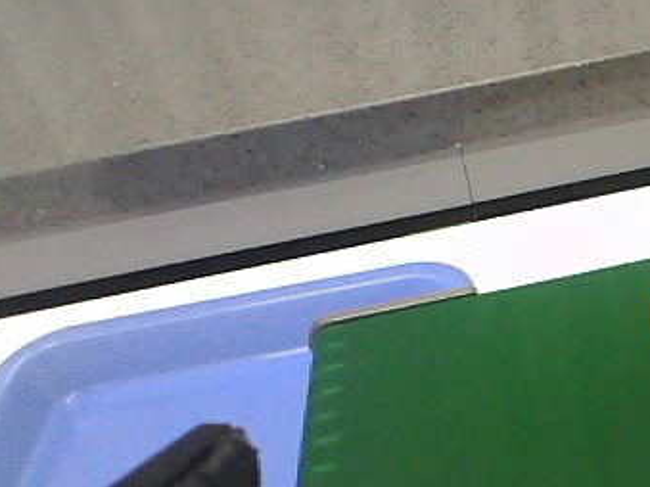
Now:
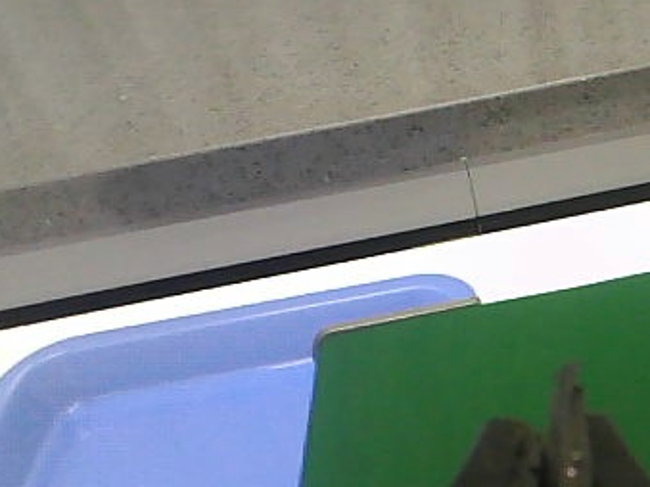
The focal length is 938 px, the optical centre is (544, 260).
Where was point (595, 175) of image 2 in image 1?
[590, 161]
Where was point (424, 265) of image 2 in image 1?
[420, 253]
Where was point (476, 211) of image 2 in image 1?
[471, 198]
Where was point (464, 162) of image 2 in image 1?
[459, 148]
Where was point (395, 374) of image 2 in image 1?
[393, 365]
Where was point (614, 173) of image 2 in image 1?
[610, 159]
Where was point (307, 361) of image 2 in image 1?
[304, 350]
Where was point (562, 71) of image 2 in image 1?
[557, 57]
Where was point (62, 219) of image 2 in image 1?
[56, 208]
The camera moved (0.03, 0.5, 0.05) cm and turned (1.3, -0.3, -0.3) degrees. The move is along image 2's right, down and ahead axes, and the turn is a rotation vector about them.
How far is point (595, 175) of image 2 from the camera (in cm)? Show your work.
Same point in image 1: (590, 161)
Lens distortion: small
With the camera's turn undone = (590, 161) rotated by (-1.3, 0.3, 0.3) degrees = (595, 183)
Shift in y = 183 - 175 = 8 px, too small to triangulate
Depth ≈ 60.9 cm
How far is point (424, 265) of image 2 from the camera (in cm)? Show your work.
Same point in image 1: (420, 253)
Lens distortion: small
With the camera's turn undone = (420, 253) rotated by (-1.3, 0.3, 0.3) degrees = (425, 274)
Shift in y = 274 - 265 = 9 px, too small to triangulate
Depth ≈ 60.0 cm
